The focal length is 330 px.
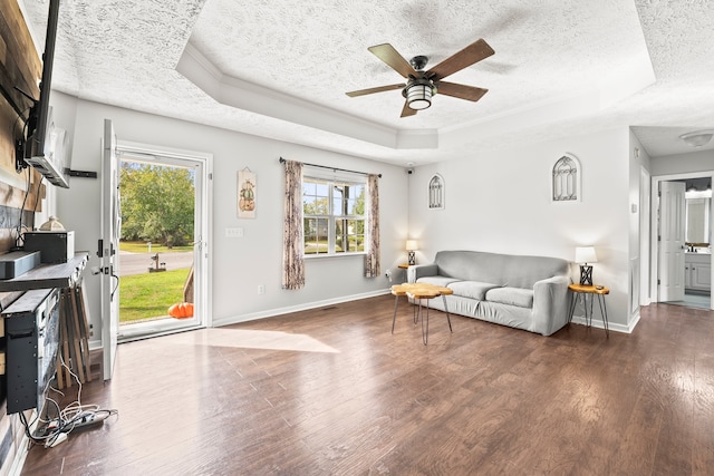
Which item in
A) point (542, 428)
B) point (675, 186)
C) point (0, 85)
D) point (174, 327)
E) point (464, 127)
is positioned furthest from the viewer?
point (675, 186)

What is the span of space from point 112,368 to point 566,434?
133 inches

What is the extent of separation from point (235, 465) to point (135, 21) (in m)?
2.70

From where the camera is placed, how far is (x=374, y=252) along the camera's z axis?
5902mm

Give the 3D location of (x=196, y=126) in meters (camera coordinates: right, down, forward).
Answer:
(-1.94, -1.35, 3.99)

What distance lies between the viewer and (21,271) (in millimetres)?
1308

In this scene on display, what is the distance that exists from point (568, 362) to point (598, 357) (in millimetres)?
404

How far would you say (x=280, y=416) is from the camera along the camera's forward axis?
2193 mm

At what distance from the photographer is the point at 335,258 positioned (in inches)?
217

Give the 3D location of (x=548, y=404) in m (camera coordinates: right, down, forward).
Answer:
(1.36, 1.18, 2.34)

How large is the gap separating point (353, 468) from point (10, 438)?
66.6 inches

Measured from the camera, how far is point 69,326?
106 inches

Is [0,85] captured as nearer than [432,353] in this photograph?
Yes

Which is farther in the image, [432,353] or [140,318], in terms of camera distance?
[140,318]

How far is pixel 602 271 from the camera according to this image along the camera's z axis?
420 cm

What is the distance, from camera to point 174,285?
17.6 ft

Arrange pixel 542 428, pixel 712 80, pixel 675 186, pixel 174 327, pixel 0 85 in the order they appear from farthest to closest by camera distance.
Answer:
pixel 675 186 > pixel 174 327 > pixel 712 80 > pixel 542 428 > pixel 0 85

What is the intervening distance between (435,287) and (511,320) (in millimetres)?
1048

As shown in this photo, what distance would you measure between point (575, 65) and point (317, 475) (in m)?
3.80

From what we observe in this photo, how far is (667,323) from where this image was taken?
4.31 meters

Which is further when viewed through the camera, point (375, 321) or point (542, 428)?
point (375, 321)

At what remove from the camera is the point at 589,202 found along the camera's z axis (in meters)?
4.31

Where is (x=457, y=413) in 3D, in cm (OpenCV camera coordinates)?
(68, 119, 223)
